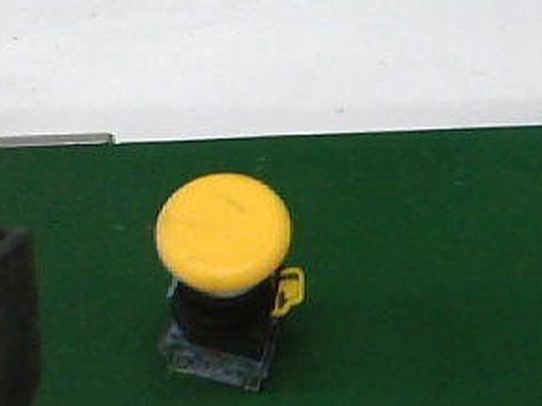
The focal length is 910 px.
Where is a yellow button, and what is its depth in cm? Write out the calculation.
Location: (223, 229)
Edges: (177, 278), (268, 187)
Span in the image = sqrt((268 - 177)^2 + (278 - 187)^2) = 129 px
Physical span ≈ 3.7 cm
Depth = focal length * physical span / span in the image = 910 * 3.7 / 129 = 26.1 cm
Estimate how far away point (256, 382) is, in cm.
30.0
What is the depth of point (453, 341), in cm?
32.4
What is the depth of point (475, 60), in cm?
51.1
